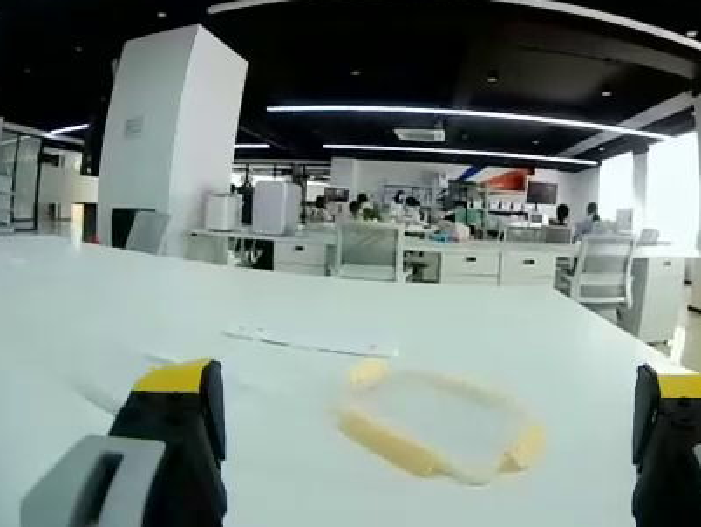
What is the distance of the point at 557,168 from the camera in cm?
447.1

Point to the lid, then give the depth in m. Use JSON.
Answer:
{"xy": [438, 426], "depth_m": 0.350}

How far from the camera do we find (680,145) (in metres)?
3.515

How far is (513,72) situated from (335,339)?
410.3cm

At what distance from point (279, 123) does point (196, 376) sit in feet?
18.389

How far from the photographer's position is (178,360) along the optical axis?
0.470m

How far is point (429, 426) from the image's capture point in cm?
35.1

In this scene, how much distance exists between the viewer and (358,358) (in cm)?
53.9

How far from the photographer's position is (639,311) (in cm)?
221.9

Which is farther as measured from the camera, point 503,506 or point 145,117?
point 145,117

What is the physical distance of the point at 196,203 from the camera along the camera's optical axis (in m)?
3.233

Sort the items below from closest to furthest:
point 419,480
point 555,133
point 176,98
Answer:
point 419,480, point 176,98, point 555,133

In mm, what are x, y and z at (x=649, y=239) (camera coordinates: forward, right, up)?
(3900, 4124, 187)

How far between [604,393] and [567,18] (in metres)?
3.307

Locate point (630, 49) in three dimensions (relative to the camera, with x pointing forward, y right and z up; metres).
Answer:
(2.368, 2.682, 2.063)

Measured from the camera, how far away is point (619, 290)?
2122 millimetres

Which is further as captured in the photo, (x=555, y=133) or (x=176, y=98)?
(x=555, y=133)

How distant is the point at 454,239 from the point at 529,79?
226.9 centimetres
